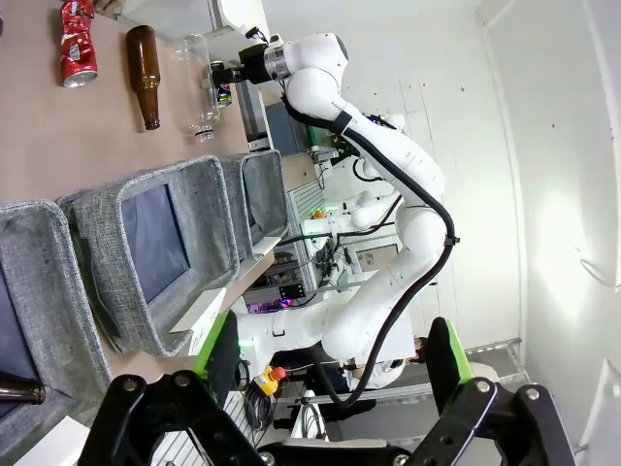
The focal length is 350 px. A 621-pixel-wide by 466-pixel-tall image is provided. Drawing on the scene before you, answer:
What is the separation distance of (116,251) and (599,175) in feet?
7.170

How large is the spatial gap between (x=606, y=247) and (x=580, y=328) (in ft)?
2.221

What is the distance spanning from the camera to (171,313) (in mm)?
524

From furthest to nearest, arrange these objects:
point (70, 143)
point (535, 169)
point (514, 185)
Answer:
point (514, 185) > point (535, 169) > point (70, 143)

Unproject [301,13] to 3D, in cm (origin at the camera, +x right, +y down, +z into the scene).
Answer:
(-7.9, -200.6, 269.7)

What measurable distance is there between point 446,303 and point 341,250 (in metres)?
1.217

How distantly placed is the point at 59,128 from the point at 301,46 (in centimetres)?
52.6

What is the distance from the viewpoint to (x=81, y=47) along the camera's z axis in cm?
34.6

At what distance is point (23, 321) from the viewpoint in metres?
0.273

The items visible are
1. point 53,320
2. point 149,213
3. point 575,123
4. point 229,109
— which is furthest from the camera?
point 575,123

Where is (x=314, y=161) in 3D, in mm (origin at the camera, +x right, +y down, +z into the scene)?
(35, -570, 2582)

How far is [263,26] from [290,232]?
3.611 feet

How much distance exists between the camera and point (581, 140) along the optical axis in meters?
1.575

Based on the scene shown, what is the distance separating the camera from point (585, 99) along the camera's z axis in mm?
1428

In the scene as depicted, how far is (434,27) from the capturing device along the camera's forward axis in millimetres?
2514

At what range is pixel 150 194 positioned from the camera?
1.806ft

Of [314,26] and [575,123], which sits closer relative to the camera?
[575,123]

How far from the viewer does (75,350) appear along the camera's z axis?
12.31 inches

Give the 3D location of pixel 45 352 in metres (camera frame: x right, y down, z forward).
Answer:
(-0.286, 0.124, 0.289)

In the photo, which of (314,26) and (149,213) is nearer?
(149,213)

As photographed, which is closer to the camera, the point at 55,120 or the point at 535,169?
the point at 55,120

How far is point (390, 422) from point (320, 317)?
229.4 centimetres

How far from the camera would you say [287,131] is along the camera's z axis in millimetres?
1855
